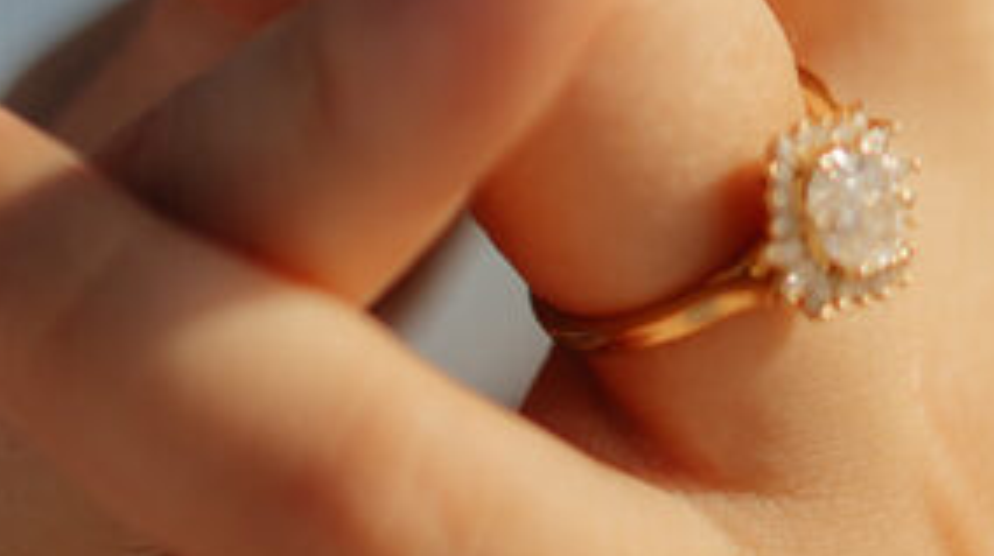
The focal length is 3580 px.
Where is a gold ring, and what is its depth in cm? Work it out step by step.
Pixel: (796, 236)
Edge pixels: (568, 354), (915, 159)
Apparent span = √((915 − 568)² + (354 − 159)²) = 398 px
Actual span ≈ 2.0 cm
Distance from the camera = focal length × actual span ÷ apparent span = 3580 × 2.0 ÷ 398 = 18.0 cm
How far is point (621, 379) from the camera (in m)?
0.183
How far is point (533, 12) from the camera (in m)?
0.160
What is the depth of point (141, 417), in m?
0.161
